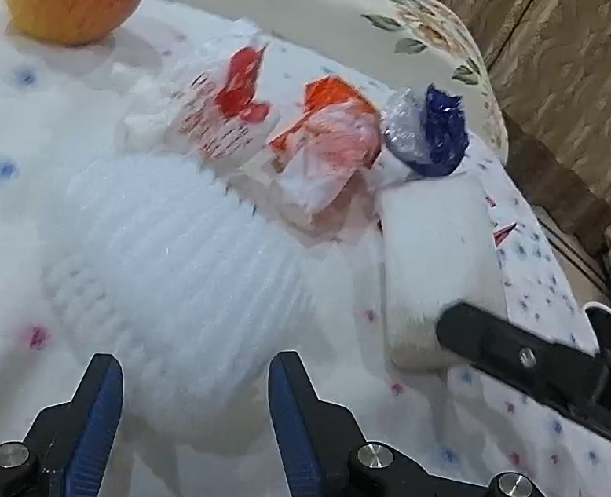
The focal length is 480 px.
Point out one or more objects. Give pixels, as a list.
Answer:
- white ribbed foam net (182, 276)

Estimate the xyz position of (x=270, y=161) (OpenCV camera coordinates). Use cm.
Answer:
(-1.8, -4.6, 25.6)

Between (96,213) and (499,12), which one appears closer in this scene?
(96,213)

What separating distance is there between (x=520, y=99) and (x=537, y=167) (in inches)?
12.81

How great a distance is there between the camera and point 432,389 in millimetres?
197

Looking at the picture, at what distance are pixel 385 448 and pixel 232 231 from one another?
82 mm

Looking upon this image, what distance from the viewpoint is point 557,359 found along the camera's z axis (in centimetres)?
13.6

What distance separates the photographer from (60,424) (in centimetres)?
8.3

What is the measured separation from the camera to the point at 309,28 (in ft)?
3.00

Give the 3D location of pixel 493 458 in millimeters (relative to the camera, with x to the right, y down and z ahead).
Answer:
(87, 89, 188)

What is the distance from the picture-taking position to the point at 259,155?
0.838 feet

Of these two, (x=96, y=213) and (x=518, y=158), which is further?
(x=518, y=158)

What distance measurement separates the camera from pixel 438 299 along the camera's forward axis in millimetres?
180

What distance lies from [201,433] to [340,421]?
5.6 centimetres

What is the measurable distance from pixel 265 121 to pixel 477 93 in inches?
33.90

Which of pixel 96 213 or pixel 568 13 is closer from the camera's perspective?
pixel 96 213

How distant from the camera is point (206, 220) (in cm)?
14.2

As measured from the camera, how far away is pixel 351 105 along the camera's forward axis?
26.3 centimetres
